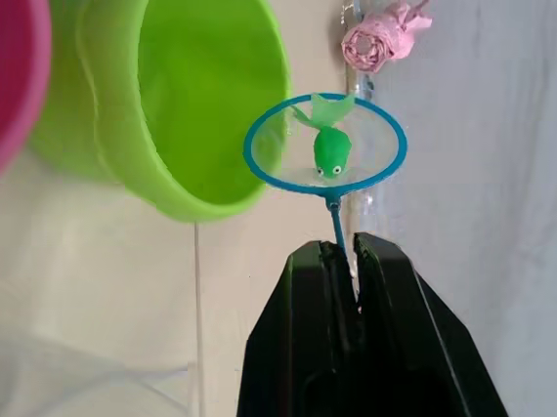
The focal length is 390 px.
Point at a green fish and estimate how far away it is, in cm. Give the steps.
Position in the image: (329, 148)
Edge pixels: (321, 175), (323, 97)
Span in pixels = √((323 − 321)² + (175 − 97)²) = 78 px
Actual span ≈ 3.7 cm
Distance from the camera = focal length × actual span ÷ span in pixels = 390 × 3.7 ÷ 78 = 18.5 cm
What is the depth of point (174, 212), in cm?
17.5
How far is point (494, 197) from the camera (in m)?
0.59
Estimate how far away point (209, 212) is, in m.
0.18
